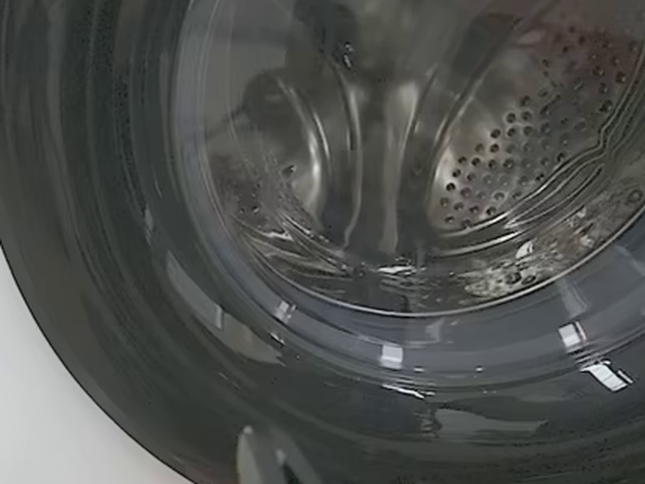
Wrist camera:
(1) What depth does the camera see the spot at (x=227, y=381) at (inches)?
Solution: Somewhere near 15.6 inches.
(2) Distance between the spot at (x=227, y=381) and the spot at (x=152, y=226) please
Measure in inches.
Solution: The distance is about 3.6 inches.
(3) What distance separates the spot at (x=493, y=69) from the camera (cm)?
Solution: Depth: 40.1 centimetres.
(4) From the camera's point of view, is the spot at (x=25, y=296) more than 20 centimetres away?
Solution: yes
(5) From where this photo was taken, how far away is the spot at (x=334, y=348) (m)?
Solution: Close to 0.440 metres.
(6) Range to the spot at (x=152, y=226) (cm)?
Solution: Around 37.9 centimetres.
